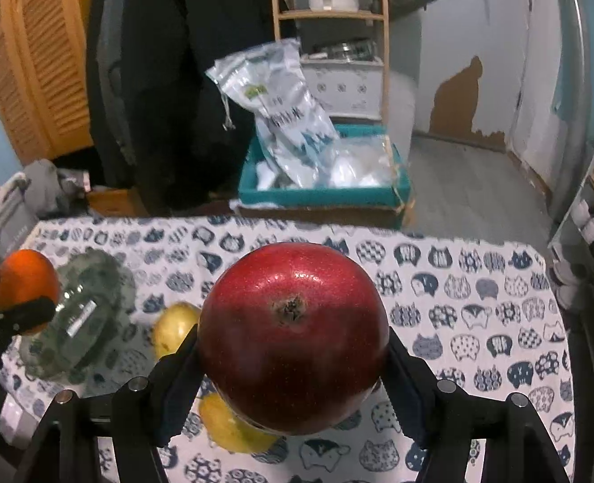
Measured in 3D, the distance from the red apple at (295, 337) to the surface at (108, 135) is 80.1 cm.
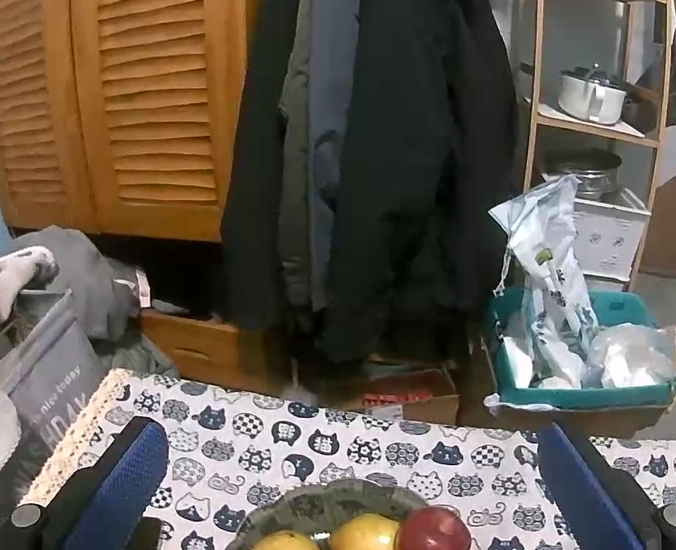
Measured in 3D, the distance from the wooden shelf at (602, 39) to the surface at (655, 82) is 22.7 cm.
